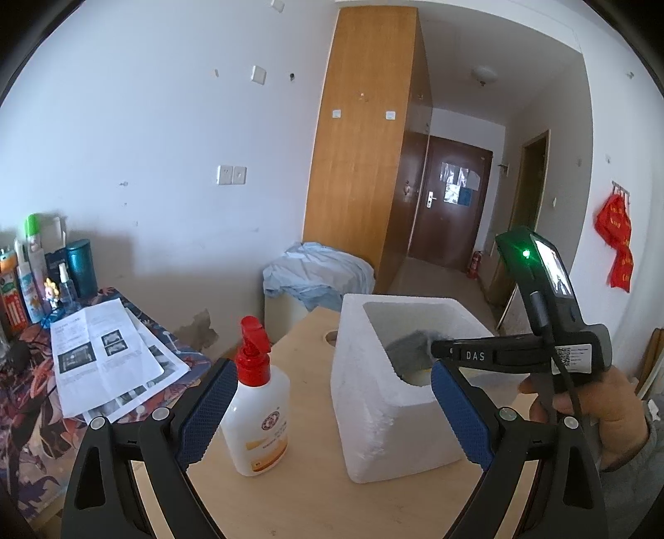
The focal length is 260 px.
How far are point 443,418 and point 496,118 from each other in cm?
414.7

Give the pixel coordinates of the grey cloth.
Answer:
(409, 346)

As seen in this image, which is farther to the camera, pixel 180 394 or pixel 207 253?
pixel 207 253

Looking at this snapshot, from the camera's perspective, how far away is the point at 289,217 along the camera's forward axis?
1.551 metres

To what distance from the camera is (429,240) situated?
12.332 feet

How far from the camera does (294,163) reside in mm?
1405

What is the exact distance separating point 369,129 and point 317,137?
0.362 meters

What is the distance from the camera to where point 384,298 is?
0.322m

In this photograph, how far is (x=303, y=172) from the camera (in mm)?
1523

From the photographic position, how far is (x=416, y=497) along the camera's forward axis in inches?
8.35

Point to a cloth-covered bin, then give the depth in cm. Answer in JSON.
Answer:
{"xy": [315, 270], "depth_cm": 146.9}

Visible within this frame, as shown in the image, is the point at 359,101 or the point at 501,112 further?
the point at 501,112

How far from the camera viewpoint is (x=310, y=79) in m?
1.190

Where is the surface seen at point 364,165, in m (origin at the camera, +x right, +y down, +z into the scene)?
(0.197, -0.776, 1.470)

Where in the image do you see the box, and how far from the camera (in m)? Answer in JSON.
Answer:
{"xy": [373, 393], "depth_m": 0.191}

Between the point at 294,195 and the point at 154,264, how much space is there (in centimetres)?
99.5

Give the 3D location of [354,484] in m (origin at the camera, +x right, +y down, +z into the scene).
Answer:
(0.024, 0.225, 0.230)

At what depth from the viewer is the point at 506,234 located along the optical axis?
0.146 meters

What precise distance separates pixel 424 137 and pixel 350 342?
3254 millimetres

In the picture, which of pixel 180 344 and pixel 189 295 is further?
pixel 189 295
